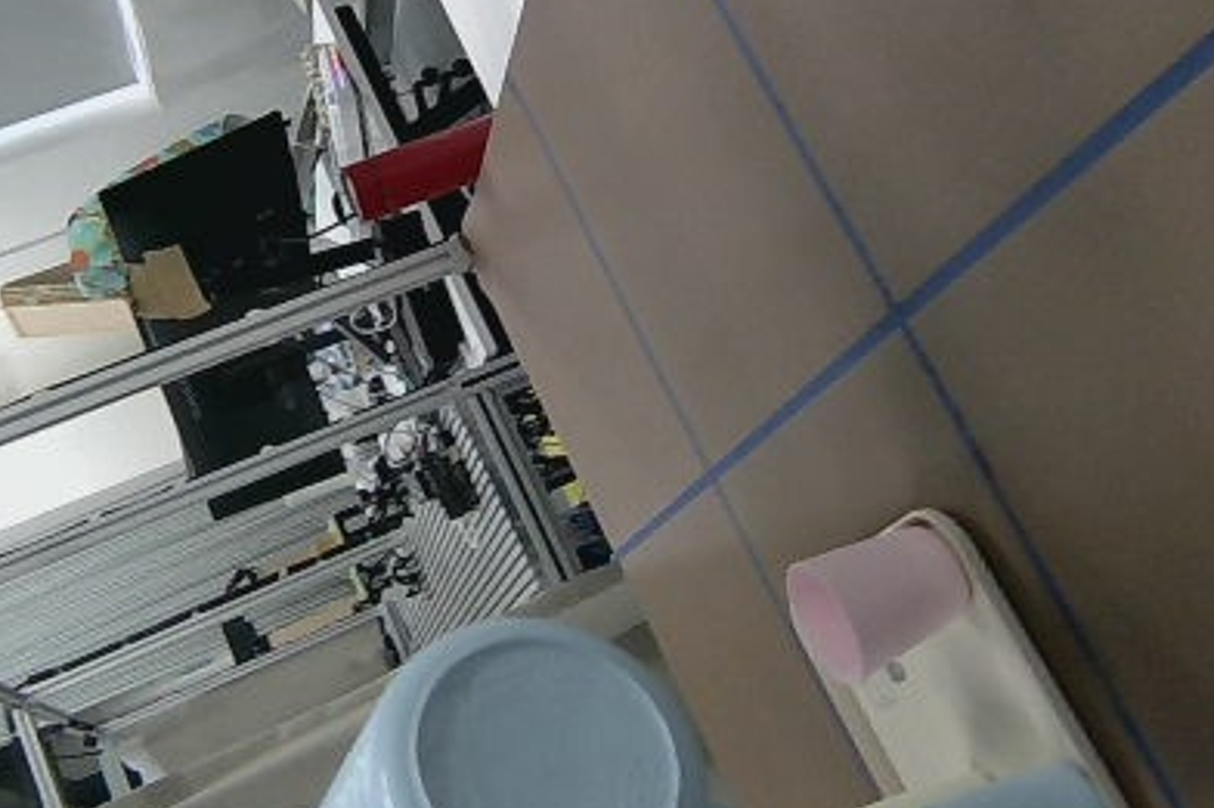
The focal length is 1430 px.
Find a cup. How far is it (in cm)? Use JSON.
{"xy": [868, 599], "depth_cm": 80.0}
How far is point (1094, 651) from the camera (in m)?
0.74
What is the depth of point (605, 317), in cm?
126.8
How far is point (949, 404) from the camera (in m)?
0.78
